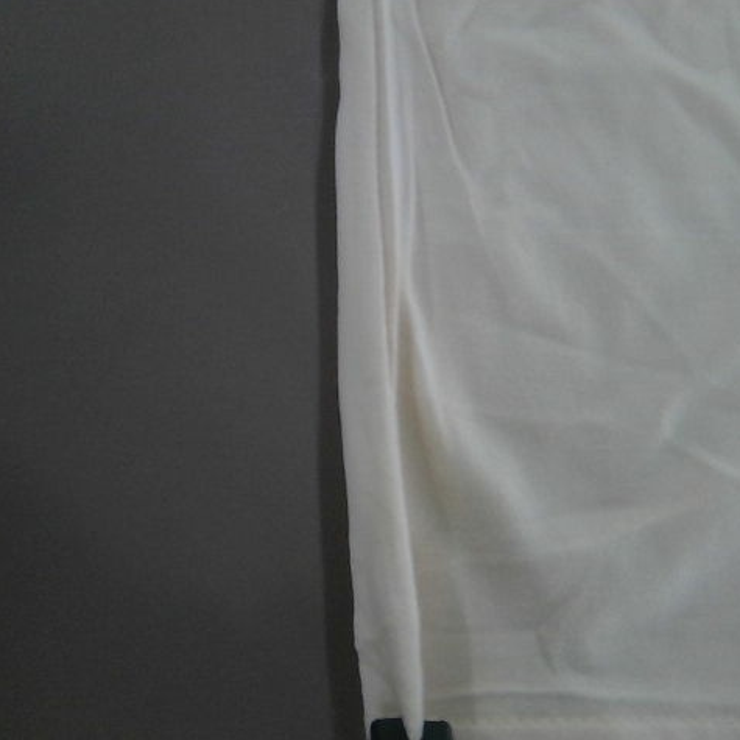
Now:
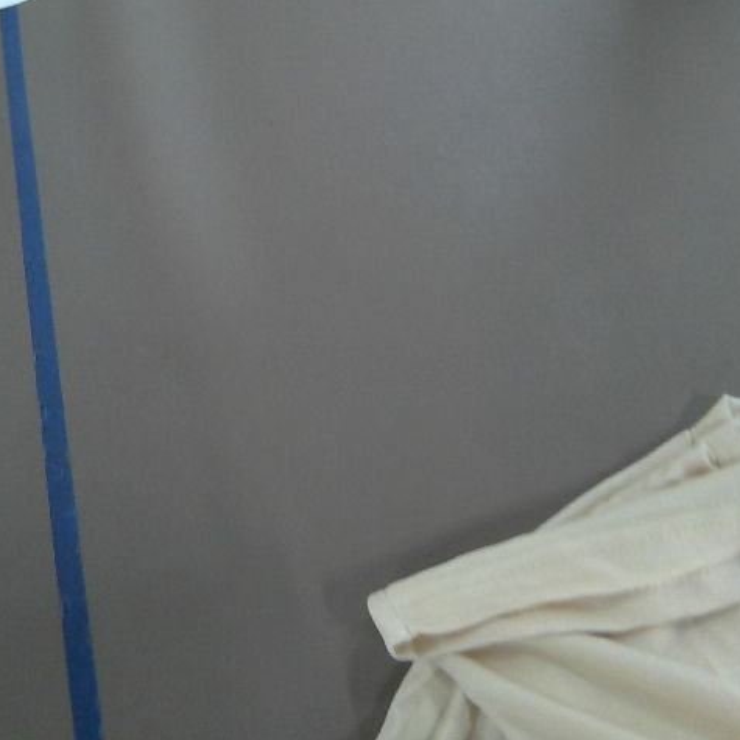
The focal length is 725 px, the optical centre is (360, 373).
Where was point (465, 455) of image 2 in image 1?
out of view
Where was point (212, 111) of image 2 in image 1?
out of view
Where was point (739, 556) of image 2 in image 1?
out of view
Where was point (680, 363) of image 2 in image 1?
out of view
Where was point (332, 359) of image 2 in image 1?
out of view
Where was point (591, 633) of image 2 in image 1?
out of view
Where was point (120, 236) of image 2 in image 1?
out of view
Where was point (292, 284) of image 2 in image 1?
out of view
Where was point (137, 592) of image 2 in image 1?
out of view
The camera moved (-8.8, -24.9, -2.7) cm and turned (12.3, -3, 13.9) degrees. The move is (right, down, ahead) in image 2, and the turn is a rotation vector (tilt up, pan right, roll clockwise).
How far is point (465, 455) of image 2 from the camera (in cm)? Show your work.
In image 1: out of view, so can't triangulate
Depth by eye ≈ 28.3 cm
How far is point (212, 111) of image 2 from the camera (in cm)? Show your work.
In image 1: out of view, so can't triangulate
Depth by eye ≈ 33.9 cm
